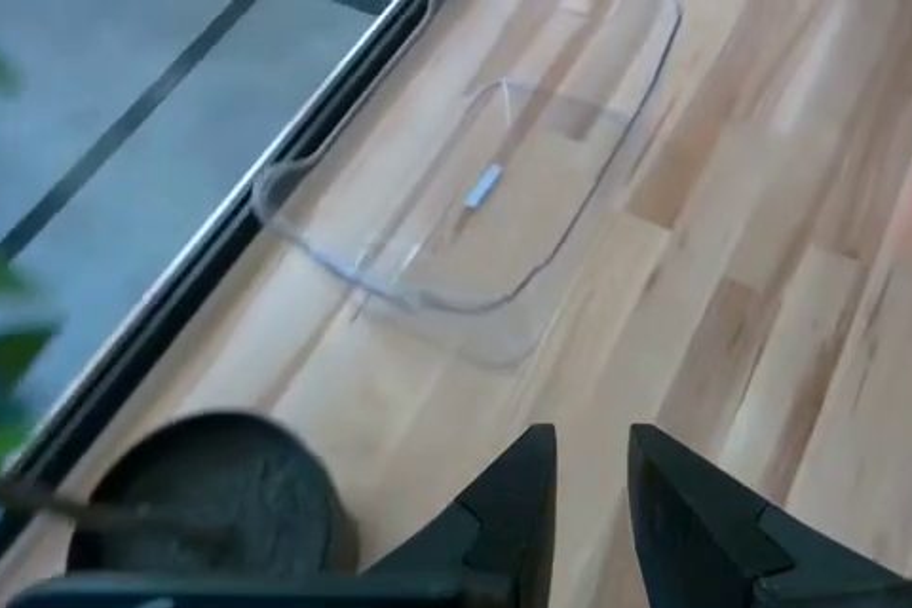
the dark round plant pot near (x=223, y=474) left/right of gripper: left
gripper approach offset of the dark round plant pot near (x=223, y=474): 16.2 cm
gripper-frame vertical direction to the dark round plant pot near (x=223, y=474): down
